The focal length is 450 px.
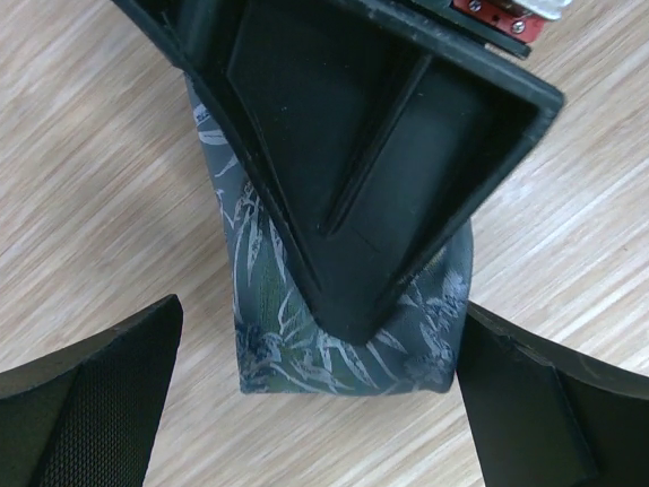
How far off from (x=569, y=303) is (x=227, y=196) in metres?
0.135

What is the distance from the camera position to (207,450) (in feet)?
0.588

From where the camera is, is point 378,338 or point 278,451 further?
point 278,451

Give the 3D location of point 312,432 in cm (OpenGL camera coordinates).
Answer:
(-0.5, -7.6, -17.8)

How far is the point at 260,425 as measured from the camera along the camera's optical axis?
177 millimetres

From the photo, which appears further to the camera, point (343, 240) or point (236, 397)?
point (236, 397)

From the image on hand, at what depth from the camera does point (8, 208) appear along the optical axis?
0.540 ft

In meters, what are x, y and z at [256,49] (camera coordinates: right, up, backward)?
(-0.013, 0.037, -0.085)

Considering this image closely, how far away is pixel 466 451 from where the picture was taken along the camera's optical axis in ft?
0.588

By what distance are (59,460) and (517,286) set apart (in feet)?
0.502

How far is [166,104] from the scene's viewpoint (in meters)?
0.159

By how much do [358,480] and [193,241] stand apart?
11.9cm

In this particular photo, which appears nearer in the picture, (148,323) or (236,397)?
(148,323)

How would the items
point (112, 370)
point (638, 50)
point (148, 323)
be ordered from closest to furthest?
point (112, 370), point (148, 323), point (638, 50)

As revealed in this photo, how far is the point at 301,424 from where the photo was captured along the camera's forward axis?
0.177m

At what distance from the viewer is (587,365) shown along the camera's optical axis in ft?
0.280

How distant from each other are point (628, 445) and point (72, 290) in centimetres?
17.6

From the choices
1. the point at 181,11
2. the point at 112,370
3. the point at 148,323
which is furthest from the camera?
the point at 148,323

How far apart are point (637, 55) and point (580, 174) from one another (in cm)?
4.5

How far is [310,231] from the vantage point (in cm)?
10.4

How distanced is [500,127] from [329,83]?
0.033 meters

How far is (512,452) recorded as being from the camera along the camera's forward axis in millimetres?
98

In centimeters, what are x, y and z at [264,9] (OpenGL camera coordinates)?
(-1.1, 4.3, -8.1)
